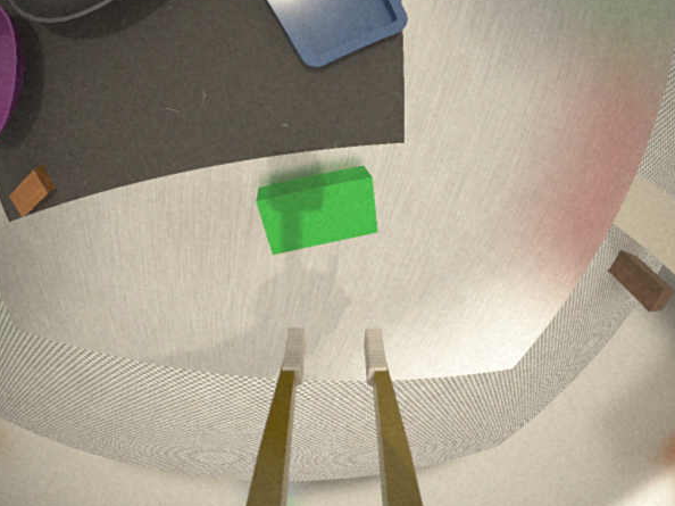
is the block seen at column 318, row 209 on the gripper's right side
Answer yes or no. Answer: no
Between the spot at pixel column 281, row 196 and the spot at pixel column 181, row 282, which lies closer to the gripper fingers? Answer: the spot at pixel column 281, row 196
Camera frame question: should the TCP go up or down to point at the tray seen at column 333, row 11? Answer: up
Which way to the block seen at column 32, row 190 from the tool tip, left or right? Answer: left
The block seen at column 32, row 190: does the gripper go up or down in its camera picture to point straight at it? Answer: up
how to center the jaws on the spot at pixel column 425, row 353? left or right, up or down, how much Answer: 4.9 inches to the right, 9.2 inches down
